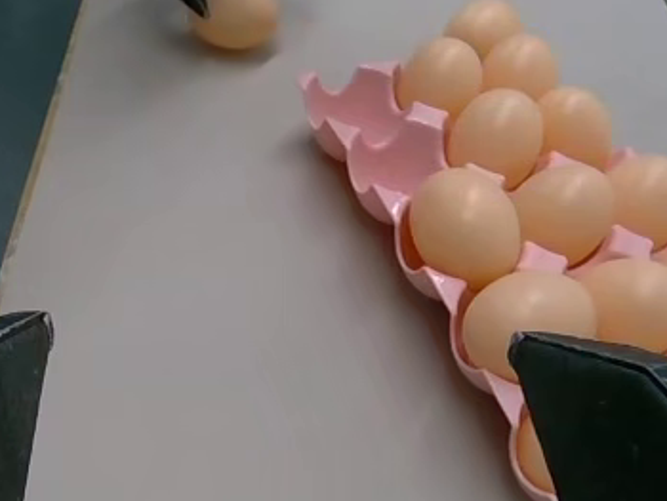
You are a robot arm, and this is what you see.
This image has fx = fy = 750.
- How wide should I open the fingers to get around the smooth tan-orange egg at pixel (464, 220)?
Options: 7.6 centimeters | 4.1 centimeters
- 4.1 centimeters
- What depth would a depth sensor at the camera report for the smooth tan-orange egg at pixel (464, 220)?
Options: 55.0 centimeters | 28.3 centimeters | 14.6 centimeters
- 28.3 centimeters
